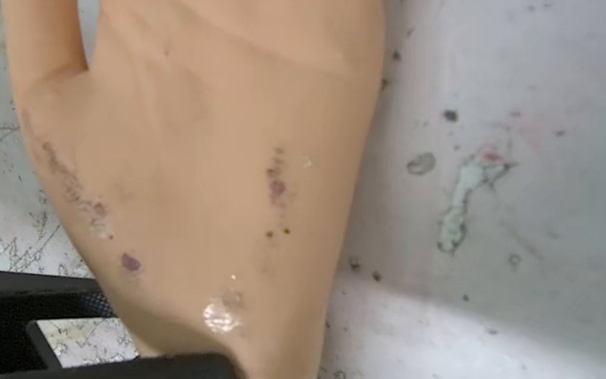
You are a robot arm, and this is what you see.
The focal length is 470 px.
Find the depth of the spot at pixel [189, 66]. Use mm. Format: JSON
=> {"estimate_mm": 99}
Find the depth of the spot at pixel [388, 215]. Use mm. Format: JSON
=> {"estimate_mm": 119}
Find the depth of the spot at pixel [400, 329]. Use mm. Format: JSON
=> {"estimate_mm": 124}
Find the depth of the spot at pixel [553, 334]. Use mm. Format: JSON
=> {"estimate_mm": 106}
